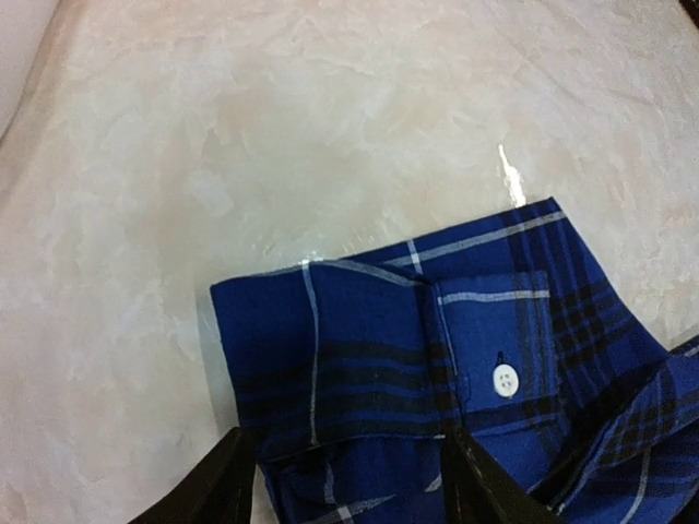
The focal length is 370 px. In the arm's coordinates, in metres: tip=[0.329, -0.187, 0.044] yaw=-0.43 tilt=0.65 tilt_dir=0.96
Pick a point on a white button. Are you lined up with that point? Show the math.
White button: at (506, 379)
Where the gripper would land, going straight down: (347, 447)
Offset right in the image ≈ 0.062 m
Offset up in the image ≈ 0.014 m
Image right, in the arm's axes = (cos(yaw), sin(yaw)) = (cos(-0.43), sin(-0.43)) = (0.909, -0.417)
Image up, in the arm's axes = (-sin(yaw), cos(yaw)) = (0.417, 0.909)
Move = offset right * image right + offset up * image up = 0.062 * (0.909, -0.417) + 0.014 * (0.417, 0.909) = (0.062, -0.013) m
New position = tip + move = (0.329, -0.187) + (0.062, -0.013) = (0.391, -0.200) m
Distance to move = sqrt(0.062^2 + (-0.013)^2) = 0.063 m
Lined up (within 0.02 m)? 0.063 >= 0.02, so no
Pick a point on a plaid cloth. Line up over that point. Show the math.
Plaid cloth: at (365, 352)
Where the gripper would land, going straight down: (347, 447)
Offset right in the image ≈ 0.008 m
Offset up in the image ≈ 0.027 m
Image right, in the arm's axes = (cos(yaw), sin(yaw)) = (cos(-0.43), sin(-0.43)) = (0.909, -0.417)
Image up, in the arm's axes = (-sin(yaw), cos(yaw)) = (0.417, 0.909)
Move = offset right * image right + offset up * image up = 0.008 * (0.909, -0.417) + 0.027 * (0.417, 0.909) = (0.019, 0.021) m
New position = tip + move = (0.329, -0.187) + (0.019, 0.021) = (0.348, -0.166) m
Distance to move = sqrt(0.019^2 + 0.021^2) = 0.028 m
Lined up before moving (within 0.02 m)? 0.028 >= 0.02, so no
